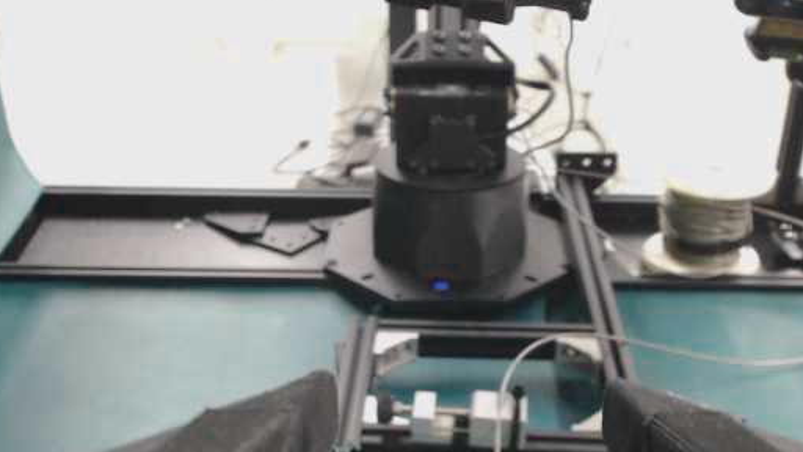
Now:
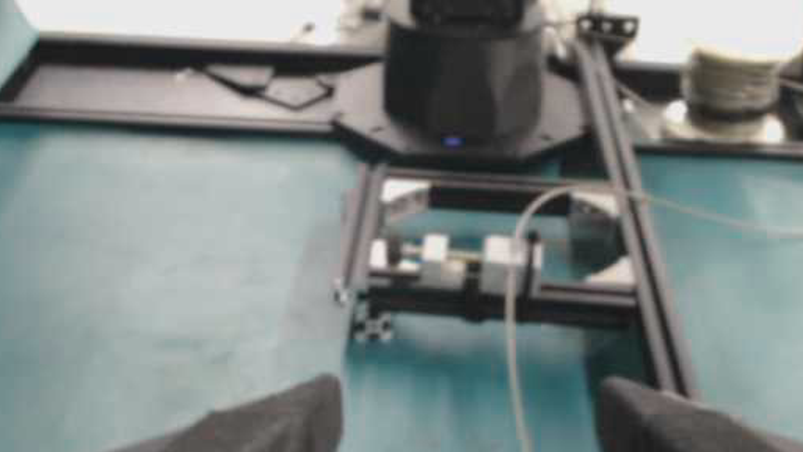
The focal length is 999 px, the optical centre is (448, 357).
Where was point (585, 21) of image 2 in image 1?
[565, 159]
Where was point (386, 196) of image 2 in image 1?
[378, 348]
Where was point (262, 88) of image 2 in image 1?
[258, 235]
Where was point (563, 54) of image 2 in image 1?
[546, 189]
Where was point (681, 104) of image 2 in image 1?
[659, 238]
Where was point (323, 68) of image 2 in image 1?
[316, 212]
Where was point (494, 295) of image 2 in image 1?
[483, 448]
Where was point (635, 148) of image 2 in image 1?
[616, 285]
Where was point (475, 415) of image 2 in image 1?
out of view
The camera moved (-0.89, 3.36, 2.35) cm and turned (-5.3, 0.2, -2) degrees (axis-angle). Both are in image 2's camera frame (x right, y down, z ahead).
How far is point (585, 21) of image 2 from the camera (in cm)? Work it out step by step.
Same point in image 1: (565, 159)
Lens distortion: small
With the camera's turn undone = (565, 159) rotated by (5.3, -0.2, 2) degrees = (573, 65)
Shift in y = 65 - 21 = 44 px
Pixels from centre = 65 - 357 = -292 px
Depth = (focal length × move down - pixels from centre × move ahead) / shift = (999 × 3.36 - (-292) × 2.35) / 44 = (3356.64 - (-686.2)) / 44 = 4042.84 / 44 = 91.9 cm
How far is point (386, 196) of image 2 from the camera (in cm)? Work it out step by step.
Same point in image 1: (378, 348)
Lens distortion: small
With the camera's turn undone = (378, 348) rotated by (5.3, -0.2, 2) degrees = (376, 253)
Shift in y = 253 - 196 = 57 px
Pixels from centre = 253 - 357 = -104 px
Depth = (focal length × move down - pixels from centre × move ahead) / shift = (999 × 3.36 - (-104) × 2.35) / 57 = (3356.64 - (-244.4)) / 57 = 3601.04 / 57 = 63.2 cm
